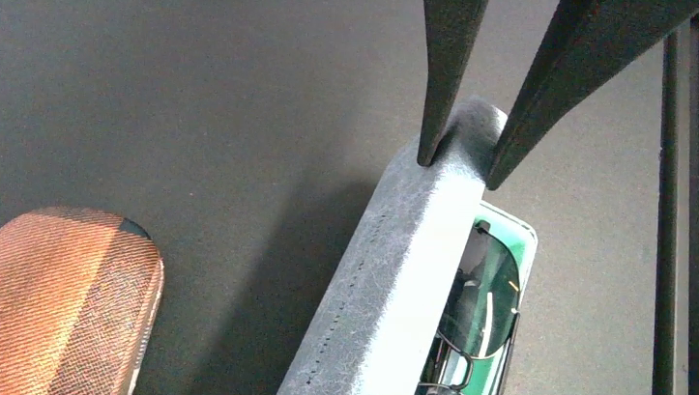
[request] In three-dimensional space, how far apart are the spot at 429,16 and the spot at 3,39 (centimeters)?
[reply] Roughly 22.9 centimeters.
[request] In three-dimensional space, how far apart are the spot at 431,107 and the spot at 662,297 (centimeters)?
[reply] Roughly 20.2 centimeters.
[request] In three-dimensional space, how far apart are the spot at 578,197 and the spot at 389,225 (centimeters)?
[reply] Roughly 15.5 centimeters.
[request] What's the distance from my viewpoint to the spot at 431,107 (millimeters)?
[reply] 115 millimeters from the camera.
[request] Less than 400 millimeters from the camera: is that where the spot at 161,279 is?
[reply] yes
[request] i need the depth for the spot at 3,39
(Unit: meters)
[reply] About 0.210 meters.
